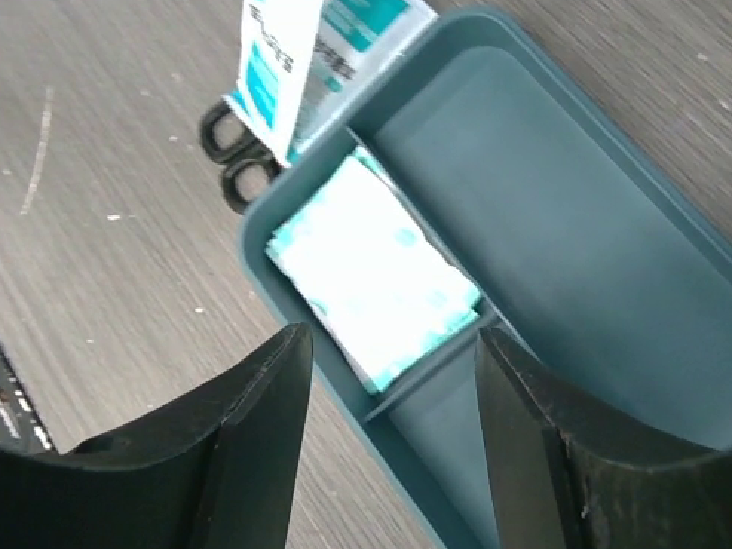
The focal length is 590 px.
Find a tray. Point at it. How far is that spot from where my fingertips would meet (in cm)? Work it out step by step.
Where the fingertips would meet: pixel (391, 339), depth: about 14.9 cm
Tray: pixel (591, 258), depth: about 24.0 cm
Forward = object depth - fingertip depth = 24.0 - 14.9 = 9.1 cm
Right of the fingertips: about 8.1 cm
Down from the fingertips: about -2.2 cm
Distance = sqrt(forward^2 + right^2 + down^2) = sqrt(9.1^2 + 8.1^2 + (-2.2)^2) = 12.4 cm
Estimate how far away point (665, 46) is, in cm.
23.5
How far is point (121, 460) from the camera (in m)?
0.063
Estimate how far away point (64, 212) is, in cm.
34.0
